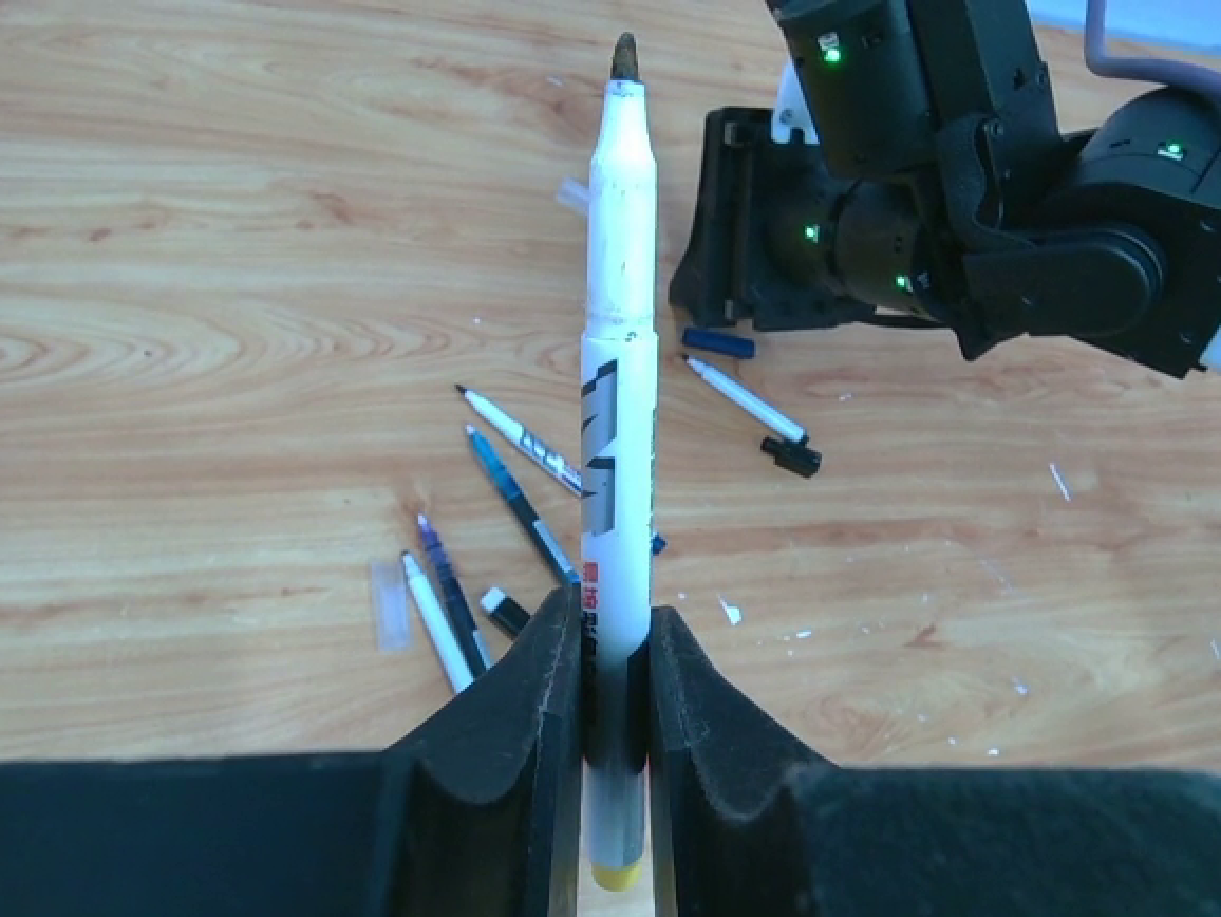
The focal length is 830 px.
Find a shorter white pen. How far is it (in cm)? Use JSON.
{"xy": [427, 603], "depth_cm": 38.2}
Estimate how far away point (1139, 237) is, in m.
0.239
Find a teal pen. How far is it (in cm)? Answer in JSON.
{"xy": [493, 465], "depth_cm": 41.4}
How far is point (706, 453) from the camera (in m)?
0.459
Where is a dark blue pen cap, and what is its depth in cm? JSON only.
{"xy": [731, 347], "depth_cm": 47.5}
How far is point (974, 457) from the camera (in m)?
0.512
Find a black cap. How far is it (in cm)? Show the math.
Position in the image: (793, 455)
Endpoints: (764, 439), (818, 467)
Span in the image = sqrt((818 - 764)**2 + (467 - 439)**2) = 61 px
Physical span ~ 3.4 cm
Depth = focal length * physical span / span in the image = 830 * 3.4 / 61 = 46.3 cm
